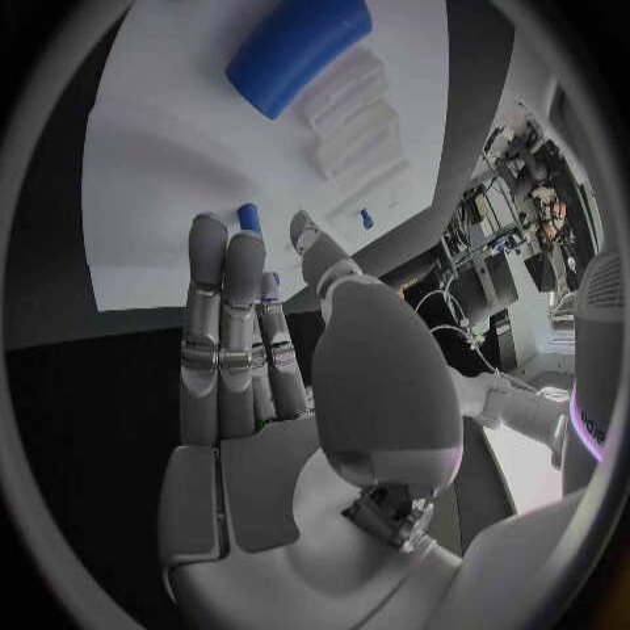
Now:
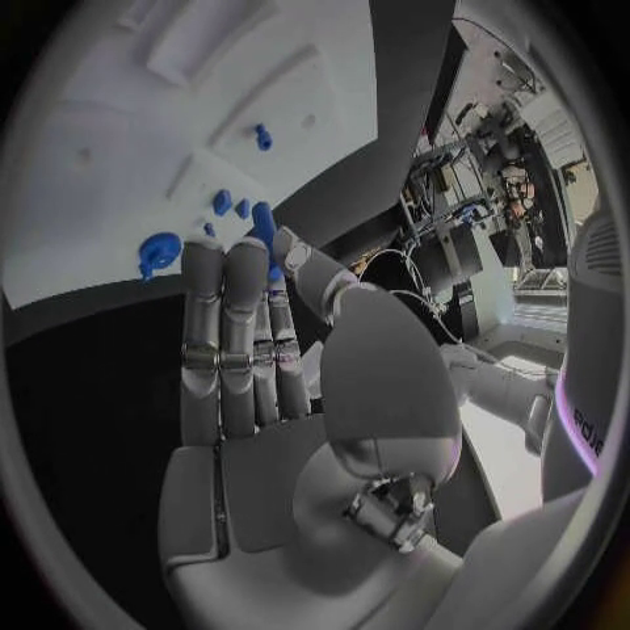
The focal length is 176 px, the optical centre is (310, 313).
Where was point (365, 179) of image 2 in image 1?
[417, 230]
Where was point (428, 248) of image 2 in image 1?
[466, 280]
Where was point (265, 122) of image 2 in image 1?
[366, 204]
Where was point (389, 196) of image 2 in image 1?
[432, 236]
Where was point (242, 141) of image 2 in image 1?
[348, 215]
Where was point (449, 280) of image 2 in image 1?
[486, 310]
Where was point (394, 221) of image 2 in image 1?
[432, 254]
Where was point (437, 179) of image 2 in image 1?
[471, 210]
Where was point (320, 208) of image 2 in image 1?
[379, 253]
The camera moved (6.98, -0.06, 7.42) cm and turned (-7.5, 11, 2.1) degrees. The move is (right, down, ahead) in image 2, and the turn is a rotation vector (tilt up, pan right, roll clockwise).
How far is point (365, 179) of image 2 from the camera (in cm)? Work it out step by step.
In image 1: (417, 230)
Lens distortion: too large to triangulate
Estimated depth ≈ 31.5 cm
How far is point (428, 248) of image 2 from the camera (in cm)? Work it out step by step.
In image 1: (466, 280)
Lens distortion: too large to triangulate
Estimated depth ≈ 105.2 cm
